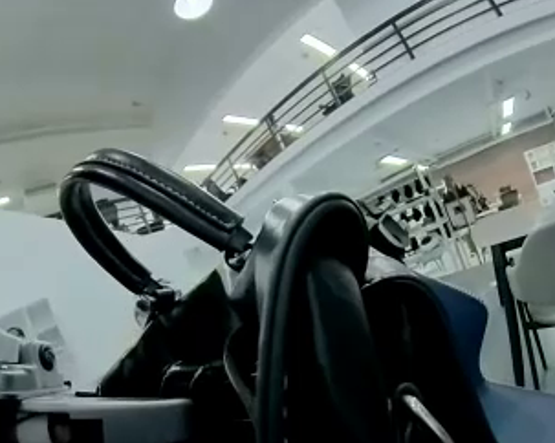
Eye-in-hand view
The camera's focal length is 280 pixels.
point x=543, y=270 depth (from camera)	0.51 meters
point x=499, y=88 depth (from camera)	3.20 meters
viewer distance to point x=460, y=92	3.19 meters
